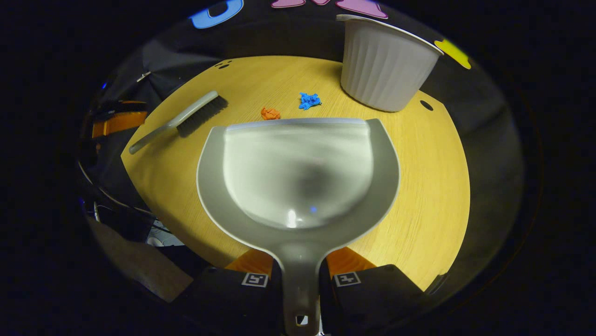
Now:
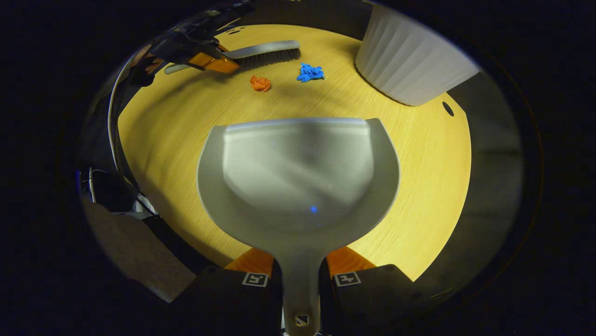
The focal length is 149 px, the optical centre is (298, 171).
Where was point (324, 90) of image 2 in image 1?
[324, 114]
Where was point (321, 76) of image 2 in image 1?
[318, 102]
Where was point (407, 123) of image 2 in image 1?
[396, 128]
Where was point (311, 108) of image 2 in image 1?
hidden
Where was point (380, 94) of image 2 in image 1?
[368, 109]
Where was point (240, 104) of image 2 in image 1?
hidden
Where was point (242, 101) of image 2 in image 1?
hidden
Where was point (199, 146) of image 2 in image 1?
hidden
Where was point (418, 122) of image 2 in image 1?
[405, 124]
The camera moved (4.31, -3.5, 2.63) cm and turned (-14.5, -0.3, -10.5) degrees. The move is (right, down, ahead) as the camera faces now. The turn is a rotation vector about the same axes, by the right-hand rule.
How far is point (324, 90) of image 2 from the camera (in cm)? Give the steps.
Match in image 1: (324, 114)
Lens distortion: too large to triangulate
Depth by eye ≈ 23.2 cm
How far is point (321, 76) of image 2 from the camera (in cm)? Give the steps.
Match in image 1: (318, 102)
Lens distortion: too large to triangulate
Depth by eye ≈ 22.7 cm
